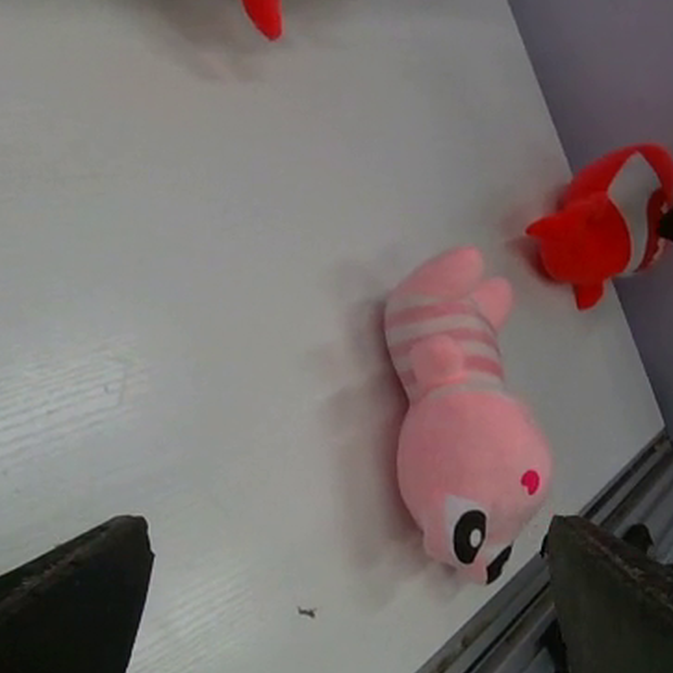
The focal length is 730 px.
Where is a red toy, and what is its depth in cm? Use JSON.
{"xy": [266, 19], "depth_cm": 38.2}
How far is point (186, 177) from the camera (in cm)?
38.5
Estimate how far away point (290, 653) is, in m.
0.368
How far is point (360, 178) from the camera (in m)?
0.490
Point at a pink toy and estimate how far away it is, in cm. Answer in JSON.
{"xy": [475, 458], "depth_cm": 38.9}
